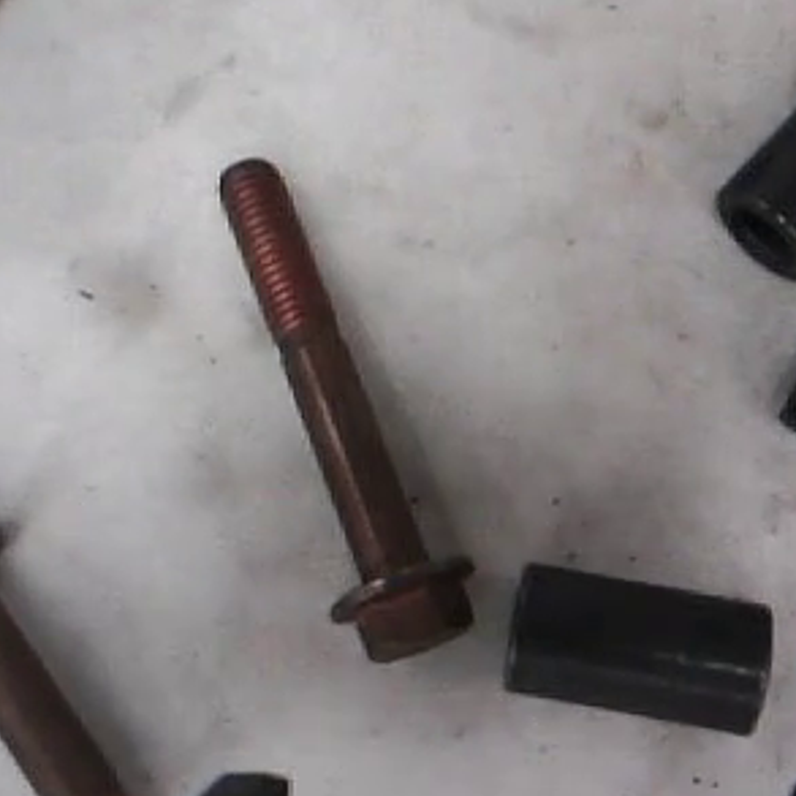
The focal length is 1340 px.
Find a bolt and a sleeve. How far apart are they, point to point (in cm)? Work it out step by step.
Bolt: pixel (343, 411), depth ≈ 18.3 cm
Sleeve: pixel (639, 647), depth ≈ 17.3 cm
Offset across the image ≈ 5.0 cm
Depth offset = 18.3 - 17.3 = 1.0 cm
Straight-line distance = sqrt(offset across the image^2 + depth offset^2) = sqrt(5.0^2 + 1.0^2) = 5.1 cm
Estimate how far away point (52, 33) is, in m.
0.202
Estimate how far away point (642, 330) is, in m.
0.194
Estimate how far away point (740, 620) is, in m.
0.175
